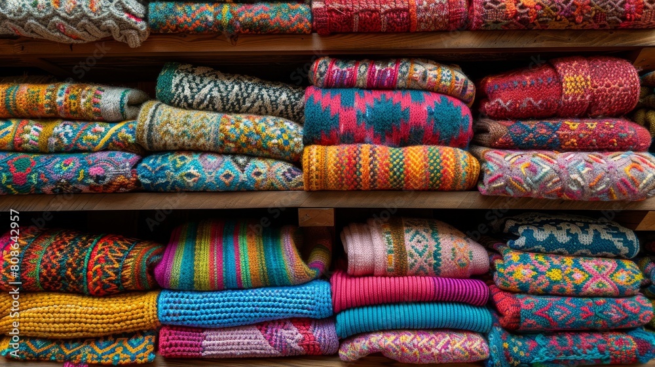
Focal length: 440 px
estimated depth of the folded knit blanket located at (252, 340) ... 83.8cm
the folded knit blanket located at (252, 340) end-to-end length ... 34.0cm
